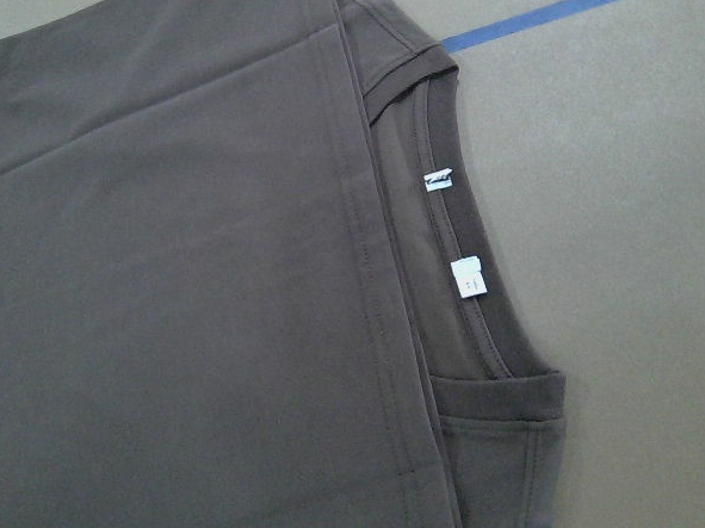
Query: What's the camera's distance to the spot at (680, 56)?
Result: 26.1 cm
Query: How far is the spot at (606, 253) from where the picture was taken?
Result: 24.8 cm
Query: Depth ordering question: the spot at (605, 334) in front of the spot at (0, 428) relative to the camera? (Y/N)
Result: Y
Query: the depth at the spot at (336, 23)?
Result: 33.8 cm
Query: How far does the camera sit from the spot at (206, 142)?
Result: 34.4 cm
